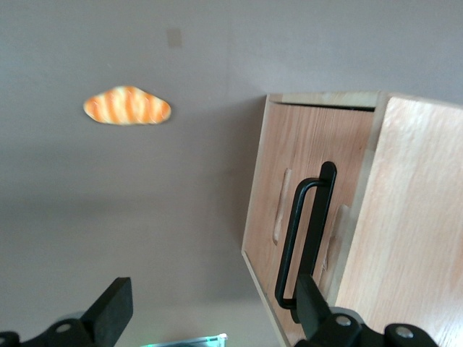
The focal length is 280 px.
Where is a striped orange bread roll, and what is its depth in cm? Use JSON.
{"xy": [124, 105], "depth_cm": 45.6}
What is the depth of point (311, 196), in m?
0.346
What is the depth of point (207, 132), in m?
0.532
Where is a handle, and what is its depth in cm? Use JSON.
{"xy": [325, 182], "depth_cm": 30.7}
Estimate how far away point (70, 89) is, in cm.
46.4
